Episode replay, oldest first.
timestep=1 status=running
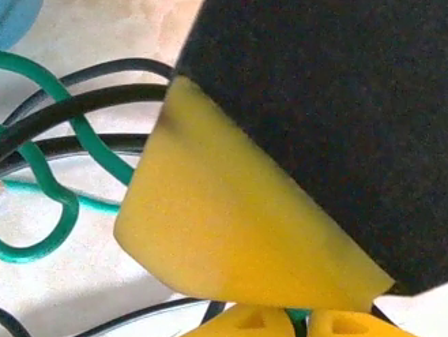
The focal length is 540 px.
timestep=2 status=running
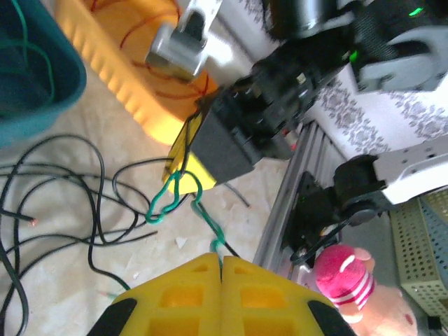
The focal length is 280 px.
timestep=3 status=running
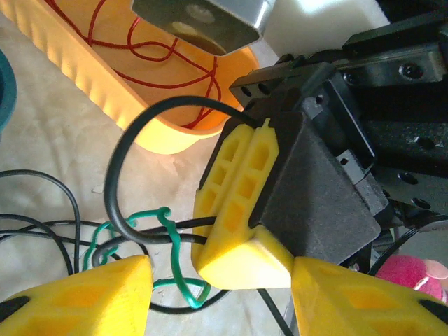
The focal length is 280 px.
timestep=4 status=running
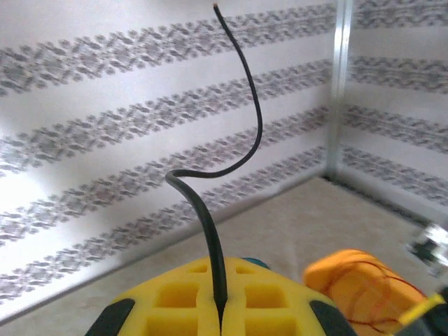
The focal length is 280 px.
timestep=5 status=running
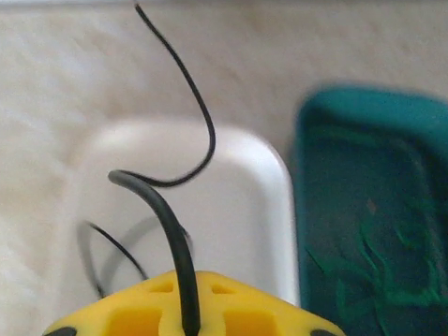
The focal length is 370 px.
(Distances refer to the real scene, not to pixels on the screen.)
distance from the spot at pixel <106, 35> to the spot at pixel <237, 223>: 26 centimetres
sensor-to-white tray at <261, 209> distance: 33 centimetres
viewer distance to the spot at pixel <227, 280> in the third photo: 10 centimetres
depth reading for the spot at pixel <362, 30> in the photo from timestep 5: 46 centimetres
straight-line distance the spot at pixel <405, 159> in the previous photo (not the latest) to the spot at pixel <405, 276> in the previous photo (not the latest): 31 centimetres
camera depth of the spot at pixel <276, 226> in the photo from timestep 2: 43 centimetres
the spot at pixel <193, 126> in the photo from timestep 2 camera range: 22 centimetres
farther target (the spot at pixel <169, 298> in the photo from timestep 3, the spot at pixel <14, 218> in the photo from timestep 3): The spot at pixel <169, 298> in the photo from timestep 3
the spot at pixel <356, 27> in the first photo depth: 5 centimetres
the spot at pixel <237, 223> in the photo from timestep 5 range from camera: 33 centimetres
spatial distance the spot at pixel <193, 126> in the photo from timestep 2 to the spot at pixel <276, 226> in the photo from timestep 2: 27 centimetres
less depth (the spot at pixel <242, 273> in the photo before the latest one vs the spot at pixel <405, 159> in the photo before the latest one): The spot at pixel <242, 273> in the photo before the latest one
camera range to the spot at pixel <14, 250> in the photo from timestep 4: 55 centimetres
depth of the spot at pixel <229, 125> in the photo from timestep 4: 70 centimetres
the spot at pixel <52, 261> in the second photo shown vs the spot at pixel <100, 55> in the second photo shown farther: The spot at pixel <100, 55> in the second photo shown
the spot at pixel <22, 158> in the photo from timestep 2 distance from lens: 24 centimetres
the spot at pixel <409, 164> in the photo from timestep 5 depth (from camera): 38 centimetres
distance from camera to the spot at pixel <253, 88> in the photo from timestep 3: 13 centimetres
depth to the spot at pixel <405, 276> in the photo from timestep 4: 56 centimetres
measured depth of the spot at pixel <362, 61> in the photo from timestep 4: 73 centimetres
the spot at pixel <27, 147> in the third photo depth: 20 centimetres
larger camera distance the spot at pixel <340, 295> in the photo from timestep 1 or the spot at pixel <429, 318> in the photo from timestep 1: The spot at pixel <429, 318> in the photo from timestep 1
